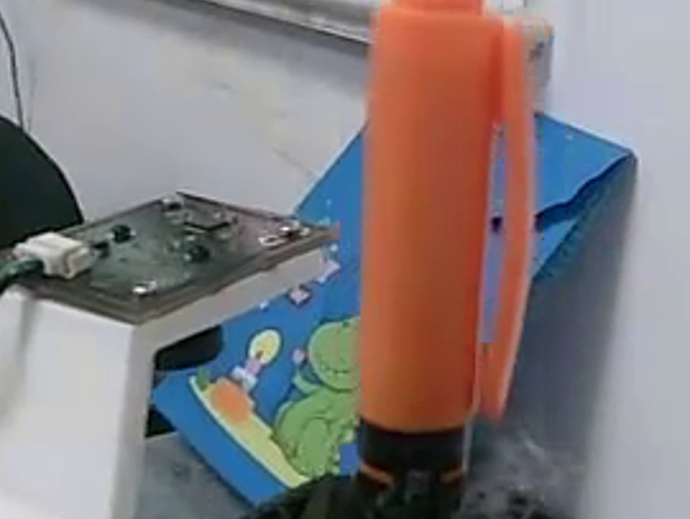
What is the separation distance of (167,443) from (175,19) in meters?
0.397

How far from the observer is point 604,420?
0.620 m

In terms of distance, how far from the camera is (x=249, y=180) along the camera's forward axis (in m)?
0.874

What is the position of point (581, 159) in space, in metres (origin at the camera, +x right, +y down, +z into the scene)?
(0.123, -0.052, 0.593)

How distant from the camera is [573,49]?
60.9cm

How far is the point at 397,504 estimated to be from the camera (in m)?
0.118

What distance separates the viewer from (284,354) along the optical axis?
25.79 inches

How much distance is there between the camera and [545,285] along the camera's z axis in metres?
0.642

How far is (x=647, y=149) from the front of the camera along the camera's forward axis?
57.4cm

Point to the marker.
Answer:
(425, 285)

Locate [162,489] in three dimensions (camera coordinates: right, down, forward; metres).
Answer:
(-0.095, 0.121, 0.620)

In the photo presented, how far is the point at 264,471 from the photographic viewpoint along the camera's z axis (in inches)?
24.51
